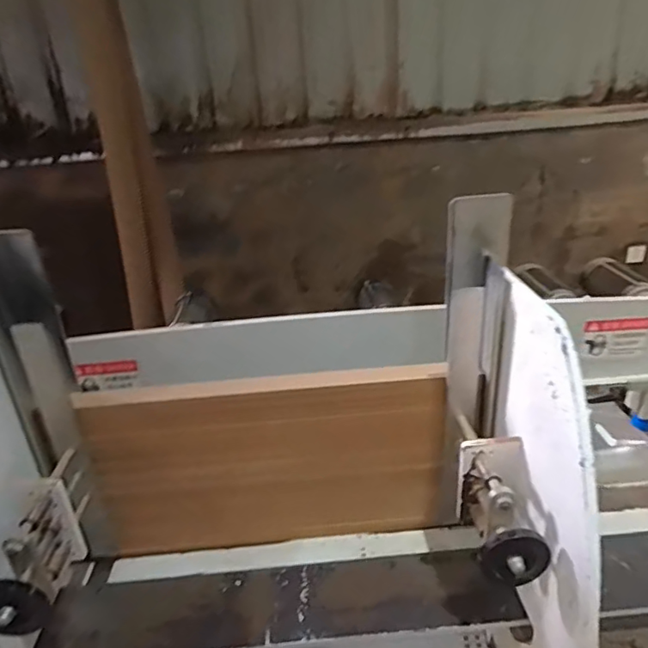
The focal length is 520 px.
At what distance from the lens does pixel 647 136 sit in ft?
7.242

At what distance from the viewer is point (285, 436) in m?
0.747

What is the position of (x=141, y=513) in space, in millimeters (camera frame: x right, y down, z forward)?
(-278, 289, 794)

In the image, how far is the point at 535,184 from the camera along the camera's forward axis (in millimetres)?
2222

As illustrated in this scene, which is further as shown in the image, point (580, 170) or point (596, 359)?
point (580, 170)

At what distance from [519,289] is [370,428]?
0.919 ft

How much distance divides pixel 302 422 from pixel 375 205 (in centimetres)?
165.2

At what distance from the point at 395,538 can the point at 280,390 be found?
12.61 inches

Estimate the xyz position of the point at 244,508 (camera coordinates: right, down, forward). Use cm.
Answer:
(-12.3, 28.6, 80.9)

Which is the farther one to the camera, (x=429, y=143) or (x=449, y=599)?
(x=429, y=143)

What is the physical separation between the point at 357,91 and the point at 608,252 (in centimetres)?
136.1

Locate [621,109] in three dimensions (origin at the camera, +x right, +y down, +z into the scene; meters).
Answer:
(1.333, -0.960, 2.332)

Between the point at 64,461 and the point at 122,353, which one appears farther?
the point at 122,353

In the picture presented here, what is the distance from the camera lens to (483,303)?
0.665 metres

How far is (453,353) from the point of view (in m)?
0.724

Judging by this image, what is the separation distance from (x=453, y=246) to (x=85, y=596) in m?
0.704

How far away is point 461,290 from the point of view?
2.224 feet

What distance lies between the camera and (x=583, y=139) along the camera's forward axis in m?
2.154

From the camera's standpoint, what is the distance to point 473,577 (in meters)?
0.721

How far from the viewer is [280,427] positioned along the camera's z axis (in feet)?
2.421

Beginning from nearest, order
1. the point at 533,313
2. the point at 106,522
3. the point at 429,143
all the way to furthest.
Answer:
the point at 533,313 < the point at 106,522 < the point at 429,143

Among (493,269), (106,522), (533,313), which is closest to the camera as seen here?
(533,313)

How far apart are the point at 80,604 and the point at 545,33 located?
2.556 metres
